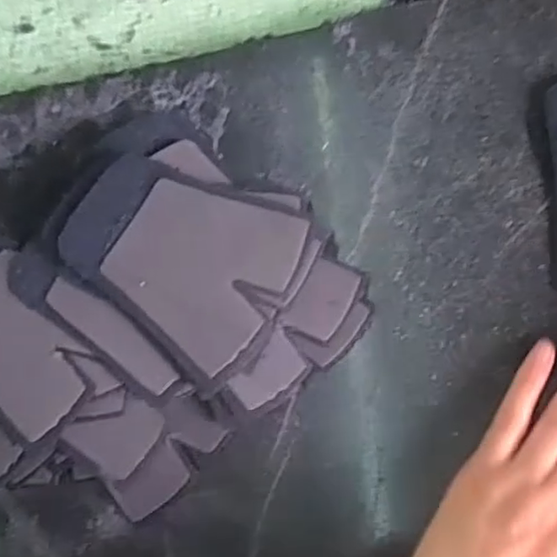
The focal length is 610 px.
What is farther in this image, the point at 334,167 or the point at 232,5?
the point at 232,5

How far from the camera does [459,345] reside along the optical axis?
0.952 ft

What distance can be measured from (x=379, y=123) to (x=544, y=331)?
0.437 feet

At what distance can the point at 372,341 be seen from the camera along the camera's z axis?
11.83 inches

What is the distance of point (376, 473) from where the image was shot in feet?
0.964

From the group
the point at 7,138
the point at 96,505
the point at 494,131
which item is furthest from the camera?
the point at 7,138

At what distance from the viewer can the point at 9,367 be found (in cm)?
30.6

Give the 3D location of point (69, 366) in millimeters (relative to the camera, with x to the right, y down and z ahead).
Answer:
(-93, 42, 302)

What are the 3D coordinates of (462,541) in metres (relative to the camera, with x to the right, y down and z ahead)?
(0.077, 0.109, 0.242)

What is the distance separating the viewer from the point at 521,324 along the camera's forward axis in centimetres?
28.1

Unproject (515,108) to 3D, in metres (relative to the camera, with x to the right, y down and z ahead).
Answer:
(0.119, -0.085, 0.293)

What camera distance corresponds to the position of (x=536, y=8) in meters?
0.295

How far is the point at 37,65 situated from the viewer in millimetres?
400

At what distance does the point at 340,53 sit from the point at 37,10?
7.86 inches

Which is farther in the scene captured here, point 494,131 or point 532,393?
point 494,131

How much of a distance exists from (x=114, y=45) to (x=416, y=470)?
0.978ft

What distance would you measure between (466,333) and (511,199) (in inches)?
2.76

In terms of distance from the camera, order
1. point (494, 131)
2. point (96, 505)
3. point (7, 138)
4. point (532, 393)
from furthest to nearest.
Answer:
point (7, 138), point (96, 505), point (494, 131), point (532, 393)

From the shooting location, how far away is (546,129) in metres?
0.283

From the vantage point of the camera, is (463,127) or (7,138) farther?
(7,138)

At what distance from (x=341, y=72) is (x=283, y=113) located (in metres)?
0.037

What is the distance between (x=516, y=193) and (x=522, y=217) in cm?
1.2

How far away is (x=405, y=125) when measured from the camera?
0.308 metres
